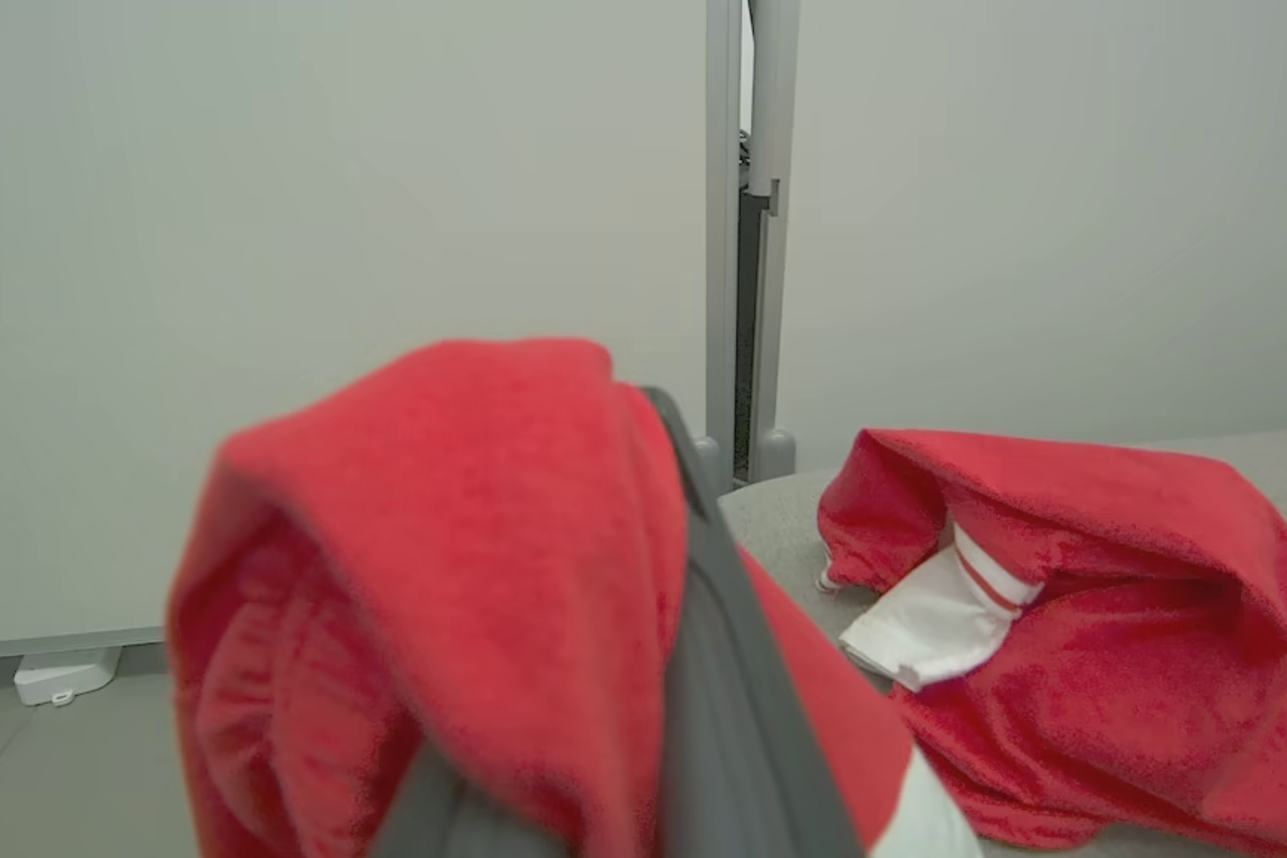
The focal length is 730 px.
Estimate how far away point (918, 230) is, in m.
0.685
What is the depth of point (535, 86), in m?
0.600
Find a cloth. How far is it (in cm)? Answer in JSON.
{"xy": [1183, 705], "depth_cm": 21.3}
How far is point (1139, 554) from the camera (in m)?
0.233
